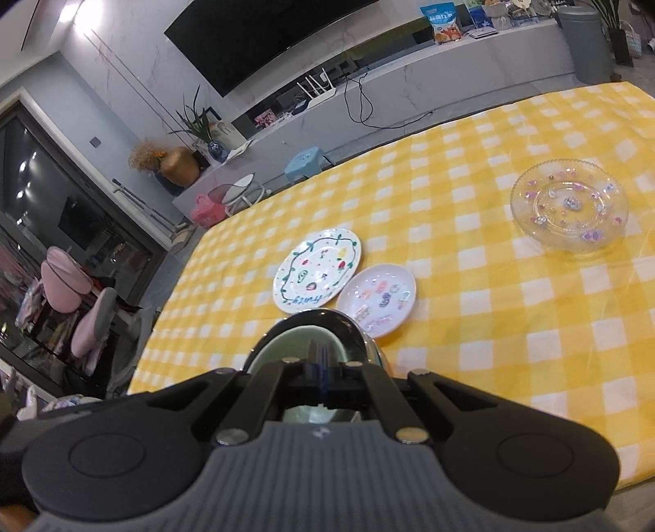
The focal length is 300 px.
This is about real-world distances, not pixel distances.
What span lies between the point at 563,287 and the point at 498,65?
161.7 cm

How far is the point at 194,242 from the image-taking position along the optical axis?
2368mm

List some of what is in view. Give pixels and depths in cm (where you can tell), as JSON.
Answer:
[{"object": "white painted plate", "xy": [317, 270], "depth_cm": 44.5}, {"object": "clear glass plate", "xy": [569, 209]}, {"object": "small pale plate", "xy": [379, 299], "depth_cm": 35.0}]

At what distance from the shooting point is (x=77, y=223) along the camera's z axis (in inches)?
91.17

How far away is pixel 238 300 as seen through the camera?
1.748 ft

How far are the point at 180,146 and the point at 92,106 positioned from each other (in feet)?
3.694

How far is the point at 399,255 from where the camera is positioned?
0.378 m

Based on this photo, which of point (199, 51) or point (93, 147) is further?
point (93, 147)

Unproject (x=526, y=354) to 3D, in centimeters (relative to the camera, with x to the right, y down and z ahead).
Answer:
(17.3, 6.8, 21.5)

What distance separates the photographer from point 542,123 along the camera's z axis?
358 mm

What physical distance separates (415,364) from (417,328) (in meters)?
0.040

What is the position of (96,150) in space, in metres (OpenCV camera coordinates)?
(-2.091, -1.146, 2.074)

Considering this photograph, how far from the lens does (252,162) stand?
204.9 cm

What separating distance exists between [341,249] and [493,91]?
5.149 feet

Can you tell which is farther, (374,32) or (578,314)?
(374,32)

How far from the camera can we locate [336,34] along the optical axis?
1435 mm

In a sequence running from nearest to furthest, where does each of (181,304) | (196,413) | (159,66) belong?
(196,413) < (181,304) < (159,66)

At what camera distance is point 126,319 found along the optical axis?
1.768 meters
